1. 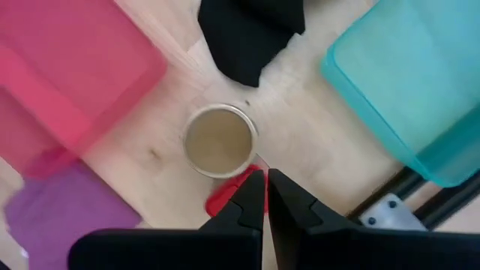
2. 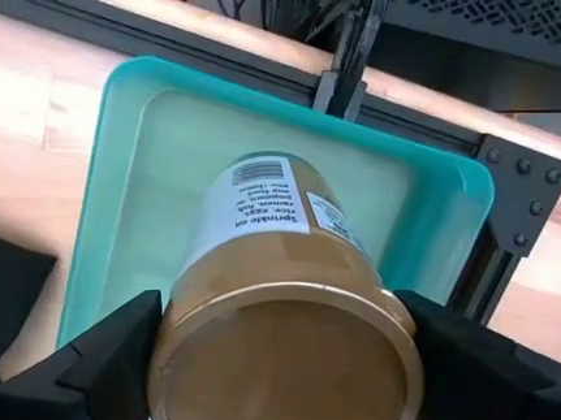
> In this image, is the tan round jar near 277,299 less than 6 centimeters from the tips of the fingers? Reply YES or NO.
YES
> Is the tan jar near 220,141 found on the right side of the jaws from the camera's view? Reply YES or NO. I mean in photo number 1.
NO
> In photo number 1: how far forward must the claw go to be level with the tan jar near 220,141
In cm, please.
7.7
